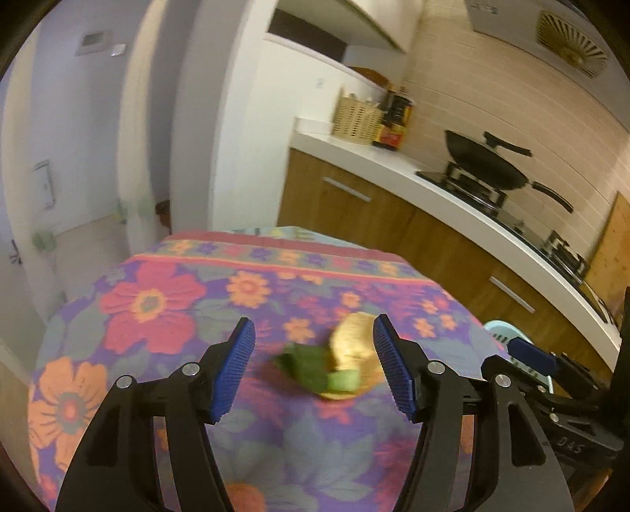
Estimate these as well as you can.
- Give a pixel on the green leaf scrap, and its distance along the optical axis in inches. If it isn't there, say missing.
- x=303, y=364, 7 in
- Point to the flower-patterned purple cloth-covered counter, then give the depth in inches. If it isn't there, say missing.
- x=165, y=307, 9 in
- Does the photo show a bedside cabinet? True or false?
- false
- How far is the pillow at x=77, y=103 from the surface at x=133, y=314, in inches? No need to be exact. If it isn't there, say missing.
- missing
